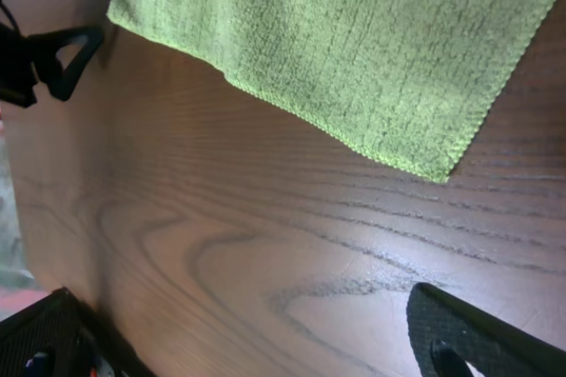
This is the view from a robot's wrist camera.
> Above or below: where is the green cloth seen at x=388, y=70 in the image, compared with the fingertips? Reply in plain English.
In the image, the green cloth seen at x=388, y=70 is above the fingertips.
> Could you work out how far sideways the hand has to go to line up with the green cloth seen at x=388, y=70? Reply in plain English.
Should be 66 mm to the right.
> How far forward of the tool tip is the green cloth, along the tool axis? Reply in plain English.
Looks like 84 mm.
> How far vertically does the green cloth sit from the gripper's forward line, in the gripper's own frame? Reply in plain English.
Around 57 mm up, I think.
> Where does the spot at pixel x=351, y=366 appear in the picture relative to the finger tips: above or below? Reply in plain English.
The spot at pixel x=351, y=366 appears below the finger tips in the picture.
